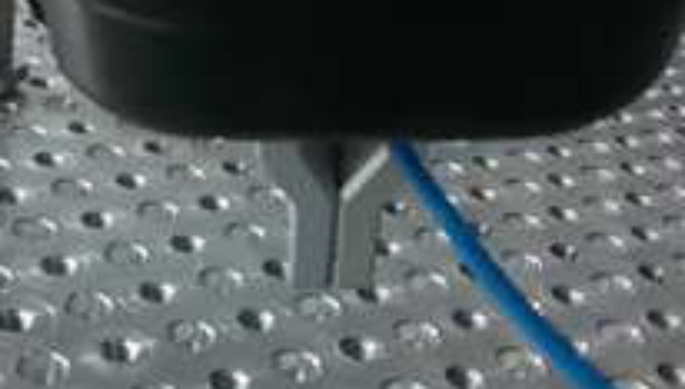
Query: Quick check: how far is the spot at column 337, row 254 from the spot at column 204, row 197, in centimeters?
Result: 8 cm.
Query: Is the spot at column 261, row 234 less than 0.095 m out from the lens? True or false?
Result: False.
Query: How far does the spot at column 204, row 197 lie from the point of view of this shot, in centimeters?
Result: 23 cm.
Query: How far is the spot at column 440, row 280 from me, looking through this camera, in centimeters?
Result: 22 cm.
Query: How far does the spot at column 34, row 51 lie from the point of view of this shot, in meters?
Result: 0.28 m.
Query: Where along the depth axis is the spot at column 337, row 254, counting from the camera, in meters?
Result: 0.15 m.
